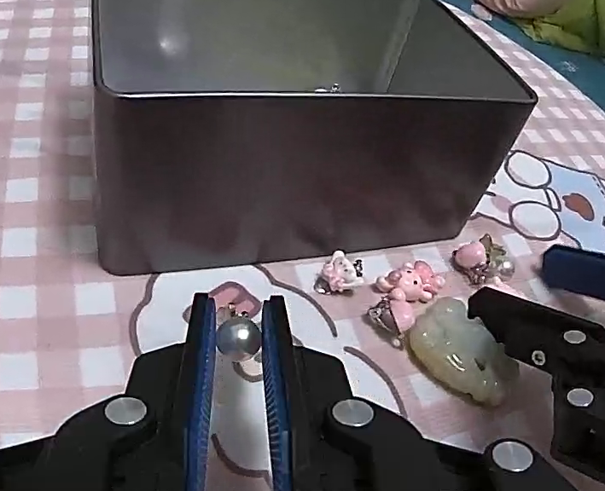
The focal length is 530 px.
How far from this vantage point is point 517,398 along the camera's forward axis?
16.5 cm

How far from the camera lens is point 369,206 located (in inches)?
6.71

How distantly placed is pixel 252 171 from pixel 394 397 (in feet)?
0.264

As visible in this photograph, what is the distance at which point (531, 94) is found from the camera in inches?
6.48

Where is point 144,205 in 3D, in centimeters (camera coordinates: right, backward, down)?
(-4.2, -13.7, -1.1)

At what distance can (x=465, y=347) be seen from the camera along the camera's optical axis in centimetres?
16.5

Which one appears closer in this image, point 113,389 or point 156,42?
point 113,389

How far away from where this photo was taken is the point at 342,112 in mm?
134

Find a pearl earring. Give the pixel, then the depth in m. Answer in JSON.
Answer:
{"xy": [237, 339], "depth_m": 0.124}

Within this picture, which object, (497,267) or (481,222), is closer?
(497,267)

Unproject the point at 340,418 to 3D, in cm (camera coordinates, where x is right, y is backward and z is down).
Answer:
(0.6, -8.1, 2.8)

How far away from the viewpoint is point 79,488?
0.199ft

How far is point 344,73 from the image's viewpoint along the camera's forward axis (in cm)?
24.0

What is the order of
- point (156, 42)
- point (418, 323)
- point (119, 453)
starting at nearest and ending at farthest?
point (119, 453) < point (418, 323) < point (156, 42)

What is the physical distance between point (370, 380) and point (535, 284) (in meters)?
0.091

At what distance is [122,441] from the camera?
0.072m

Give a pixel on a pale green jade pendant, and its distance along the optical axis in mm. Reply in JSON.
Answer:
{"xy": [458, 349], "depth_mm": 164}

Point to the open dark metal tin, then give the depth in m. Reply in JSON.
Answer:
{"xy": [304, 175], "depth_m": 0.148}

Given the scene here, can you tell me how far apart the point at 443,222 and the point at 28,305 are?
148mm

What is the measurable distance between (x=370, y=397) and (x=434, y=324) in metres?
0.034
